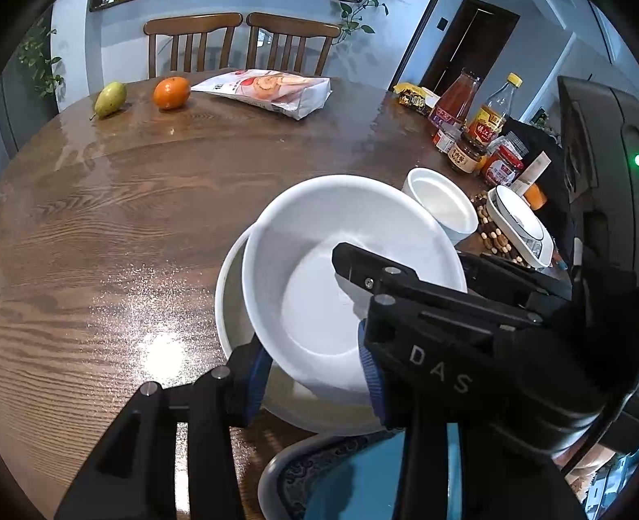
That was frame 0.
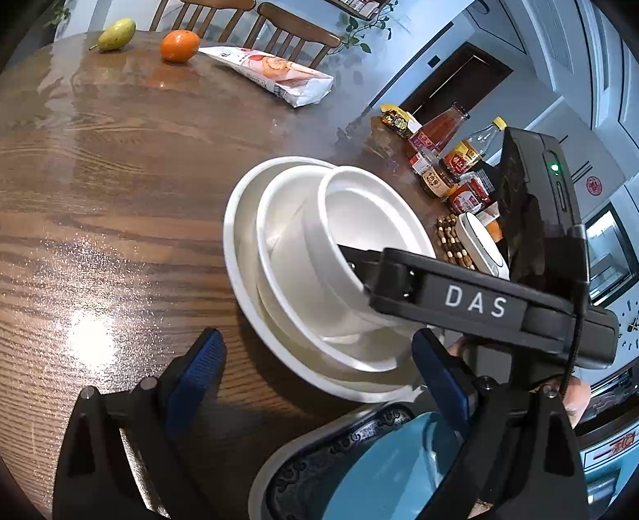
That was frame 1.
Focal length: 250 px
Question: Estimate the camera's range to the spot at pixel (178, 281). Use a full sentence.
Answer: The estimated depth of the spot at pixel (178, 281) from the camera is 120 millimetres.

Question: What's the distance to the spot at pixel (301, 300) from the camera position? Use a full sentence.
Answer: The distance between the lens and the spot at pixel (301, 300) is 105 millimetres.

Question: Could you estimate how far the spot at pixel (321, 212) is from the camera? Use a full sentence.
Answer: The spot at pixel (321, 212) is at a depth of 89 millimetres.

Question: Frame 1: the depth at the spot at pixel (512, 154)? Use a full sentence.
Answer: The range from the camera to the spot at pixel (512, 154) is 87 millimetres.

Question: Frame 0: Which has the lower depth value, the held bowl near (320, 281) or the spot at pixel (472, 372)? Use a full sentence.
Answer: Of the spot at pixel (472, 372) and the held bowl near (320, 281), the one nearer the lens is the spot at pixel (472, 372).

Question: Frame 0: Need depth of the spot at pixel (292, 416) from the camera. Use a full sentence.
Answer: Relative to the camera, the spot at pixel (292, 416) sits at a depth of 115 millimetres.

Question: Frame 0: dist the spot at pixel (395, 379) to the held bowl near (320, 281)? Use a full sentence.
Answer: The spot at pixel (395, 379) and the held bowl near (320, 281) are 74 millimetres apart.

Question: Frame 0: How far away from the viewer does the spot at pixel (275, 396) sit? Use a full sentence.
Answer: The camera is separated from the spot at pixel (275, 396) by 118 millimetres.

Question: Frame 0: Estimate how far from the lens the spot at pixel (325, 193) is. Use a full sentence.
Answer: The distance between the camera and the spot at pixel (325, 193) comes out to 128 millimetres.

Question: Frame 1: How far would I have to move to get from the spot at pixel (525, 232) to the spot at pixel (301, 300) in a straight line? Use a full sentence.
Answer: The segment joining the spot at pixel (525, 232) and the spot at pixel (301, 300) has a length of 107 millimetres.

